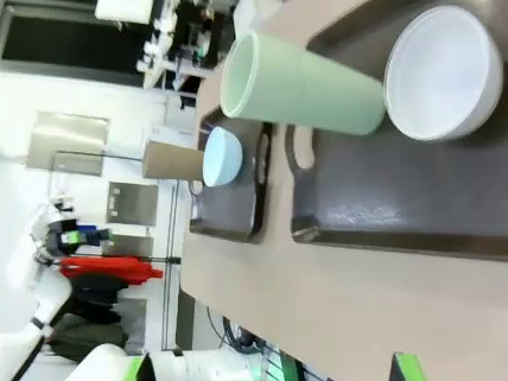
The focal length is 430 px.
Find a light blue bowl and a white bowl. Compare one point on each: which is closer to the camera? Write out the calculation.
Light blue bowl: at (222, 156), depth ≈ 74.7 cm
White bowl: at (444, 72), depth ≈ 34.6 cm
Comparison: 34.6 < 74.7
Closer to the camera: white bowl
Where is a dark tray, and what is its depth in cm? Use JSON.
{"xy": [494, 192], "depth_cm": 30.9}
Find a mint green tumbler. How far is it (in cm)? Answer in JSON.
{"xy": [275, 82], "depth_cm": 36.9}
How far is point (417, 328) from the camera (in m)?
0.384
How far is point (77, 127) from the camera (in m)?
4.098
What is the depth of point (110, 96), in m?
4.181
